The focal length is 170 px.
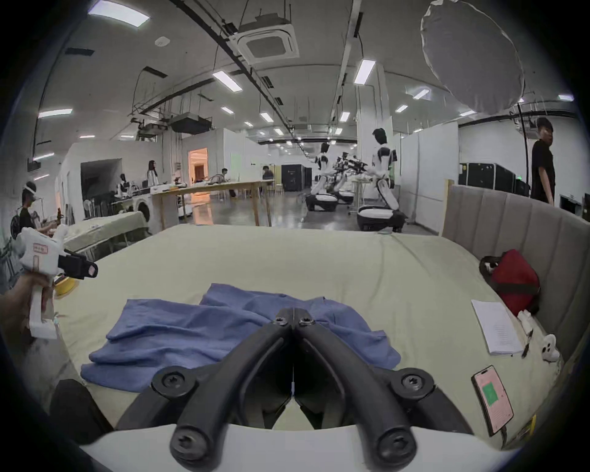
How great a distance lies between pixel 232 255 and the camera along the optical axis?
2.317 feet

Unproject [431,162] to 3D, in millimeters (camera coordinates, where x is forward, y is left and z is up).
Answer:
(2115, -2228, 1207)

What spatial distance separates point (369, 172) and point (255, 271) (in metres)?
2.079

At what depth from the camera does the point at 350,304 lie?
16.27 inches

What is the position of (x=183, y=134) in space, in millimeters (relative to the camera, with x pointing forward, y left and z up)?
(5982, 5084, 4644)

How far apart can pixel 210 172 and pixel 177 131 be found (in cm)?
229.6

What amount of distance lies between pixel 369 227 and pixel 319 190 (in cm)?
178.4

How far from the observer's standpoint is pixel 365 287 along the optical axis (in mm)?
479

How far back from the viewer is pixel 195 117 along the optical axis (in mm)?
4820

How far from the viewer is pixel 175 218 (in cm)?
251.6

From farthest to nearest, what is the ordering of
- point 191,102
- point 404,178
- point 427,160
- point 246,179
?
point 191,102 → point 404,178 → point 427,160 → point 246,179

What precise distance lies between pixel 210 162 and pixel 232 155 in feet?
3.342

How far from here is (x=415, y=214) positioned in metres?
2.737

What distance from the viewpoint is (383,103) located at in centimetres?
416.0

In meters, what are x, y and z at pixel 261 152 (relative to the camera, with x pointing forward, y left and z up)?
(7.334, 1.520, 3.855)

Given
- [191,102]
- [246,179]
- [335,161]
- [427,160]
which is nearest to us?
[246,179]

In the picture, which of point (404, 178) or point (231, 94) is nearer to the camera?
point (404, 178)

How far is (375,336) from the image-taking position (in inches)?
11.07

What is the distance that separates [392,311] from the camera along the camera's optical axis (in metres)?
0.371

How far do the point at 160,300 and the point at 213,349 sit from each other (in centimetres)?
23.6

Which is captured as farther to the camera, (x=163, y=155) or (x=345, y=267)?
(x=163, y=155)

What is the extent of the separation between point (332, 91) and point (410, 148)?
5.450m
